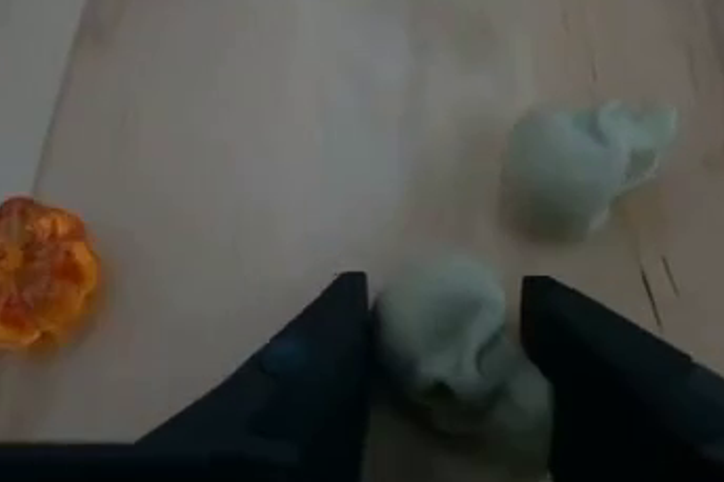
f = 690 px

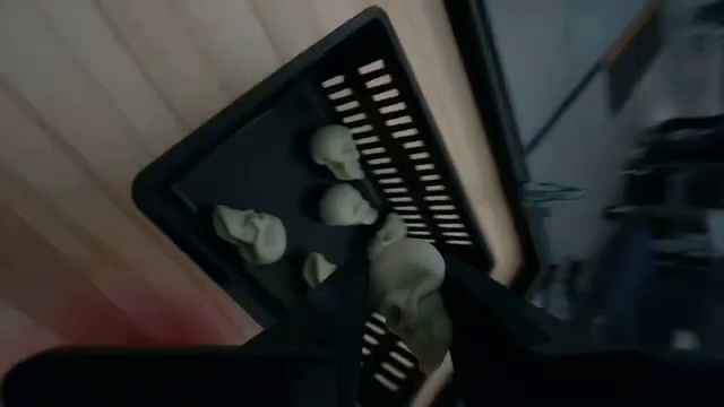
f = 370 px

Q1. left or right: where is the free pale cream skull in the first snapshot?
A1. right

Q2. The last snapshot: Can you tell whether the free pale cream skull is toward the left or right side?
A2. left

